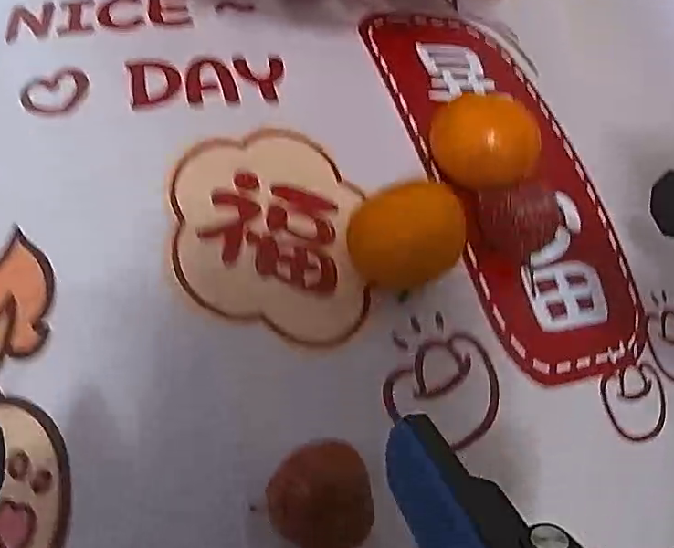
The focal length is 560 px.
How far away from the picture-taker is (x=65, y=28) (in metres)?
0.226

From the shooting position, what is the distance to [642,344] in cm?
22.1

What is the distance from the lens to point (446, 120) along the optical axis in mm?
213

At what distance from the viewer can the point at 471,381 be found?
18.9cm

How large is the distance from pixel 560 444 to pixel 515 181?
98 mm

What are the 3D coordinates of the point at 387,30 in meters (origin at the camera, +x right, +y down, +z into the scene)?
(0.032, -0.127, 0.279)

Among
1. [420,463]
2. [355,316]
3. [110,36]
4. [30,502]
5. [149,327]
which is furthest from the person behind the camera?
[110,36]

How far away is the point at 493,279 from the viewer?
213 mm

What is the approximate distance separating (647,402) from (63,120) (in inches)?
10.53

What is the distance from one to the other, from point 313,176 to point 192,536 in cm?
13.6

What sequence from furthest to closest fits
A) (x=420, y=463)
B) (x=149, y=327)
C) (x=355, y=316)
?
(x=355, y=316) > (x=149, y=327) > (x=420, y=463)

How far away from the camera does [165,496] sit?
14.5 cm

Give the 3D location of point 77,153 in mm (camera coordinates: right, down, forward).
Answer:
(-97, -46, 193)

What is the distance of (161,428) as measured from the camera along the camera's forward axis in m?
0.154

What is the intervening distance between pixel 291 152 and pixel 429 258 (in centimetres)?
7.6

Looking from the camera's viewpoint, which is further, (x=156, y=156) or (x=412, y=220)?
(x=156, y=156)

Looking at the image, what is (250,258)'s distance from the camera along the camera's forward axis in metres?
0.190

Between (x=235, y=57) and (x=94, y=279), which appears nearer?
(x=94, y=279)

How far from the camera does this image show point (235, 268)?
0.610 feet

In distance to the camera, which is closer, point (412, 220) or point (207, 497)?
point (207, 497)

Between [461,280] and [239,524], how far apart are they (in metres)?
0.117

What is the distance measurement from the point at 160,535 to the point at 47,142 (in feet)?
0.495

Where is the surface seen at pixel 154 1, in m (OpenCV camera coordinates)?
(-0.085, -0.139, 0.250)
